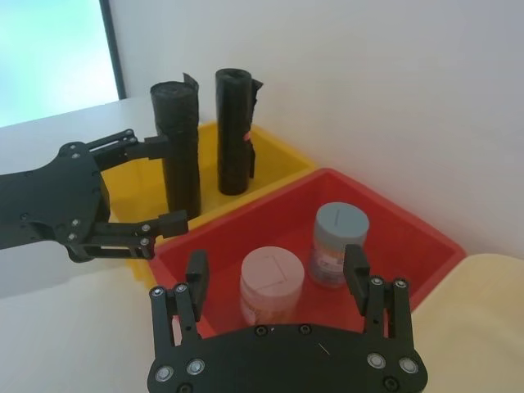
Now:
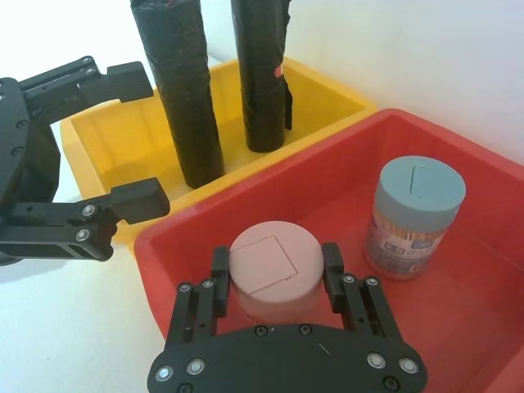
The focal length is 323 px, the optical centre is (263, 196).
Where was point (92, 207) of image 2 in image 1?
[147, 226]
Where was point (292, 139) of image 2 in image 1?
[256, 186]
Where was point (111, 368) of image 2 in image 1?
[118, 358]
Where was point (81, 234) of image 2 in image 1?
[144, 241]
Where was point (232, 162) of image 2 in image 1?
[207, 201]
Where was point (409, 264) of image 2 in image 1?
[337, 276]
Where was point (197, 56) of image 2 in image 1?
[193, 127]
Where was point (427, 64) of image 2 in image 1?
[350, 139]
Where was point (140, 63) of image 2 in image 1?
[165, 136]
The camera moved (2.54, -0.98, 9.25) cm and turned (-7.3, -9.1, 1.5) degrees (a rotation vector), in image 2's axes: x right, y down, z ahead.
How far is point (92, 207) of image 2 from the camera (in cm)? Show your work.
Same point in image 1: (147, 226)
Lens distortion: small
With the camera's turn undone = (147, 226) rotated by (7.3, 9.1, -1.5) degrees = (203, 187)
Parallax in x = 203 - 92 = 111 px
Pixels from centre = 203 - 263 = -60 px
Depth = (focal length * move right - pixels from centre * move ahead) / parallax = (323 * 2.54 - (-60) * 9.25) / 111 = (820.42 - (-555)) / 111 = 1375.42 / 111 = 12.4 cm
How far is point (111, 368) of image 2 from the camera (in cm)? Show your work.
Same point in image 1: (118, 358)
Lens distortion: small
With the camera's turn undone = (118, 358) rotated by (7.3, 9.1, -1.5) degrees = (185, 305)
Parallax in x = 185 - 111 = 74 px
Pixels from centre = 185 - 263 = -78 px
Depth = (focal length * move right - pixels from centre * move ahead) / parallax = (323 * 2.54 - (-78) * 9.25) / 74 = (820.42 - (-721.5)) / 74 = 1541.92 / 74 = 20.8 cm
